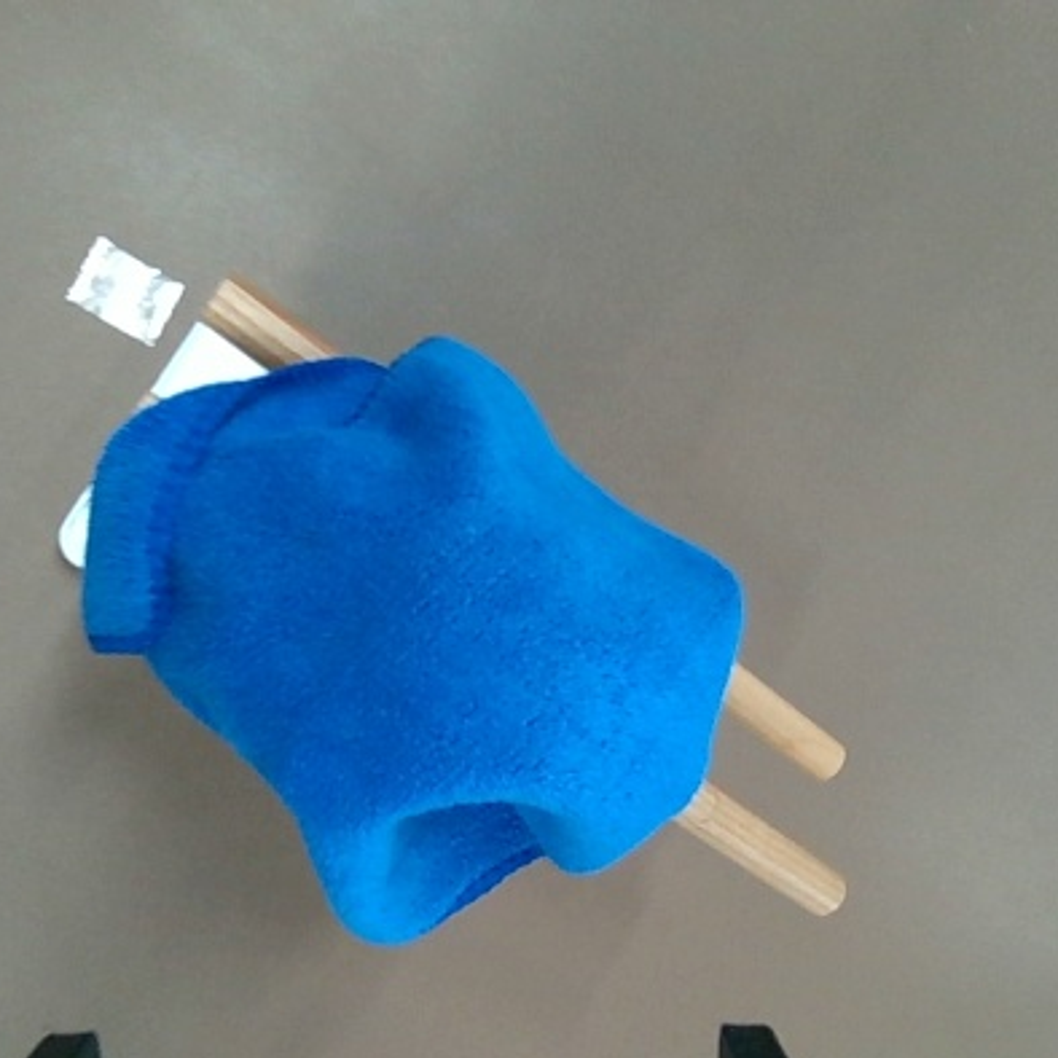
The towel: how wide, in millimetres? Answer: 137
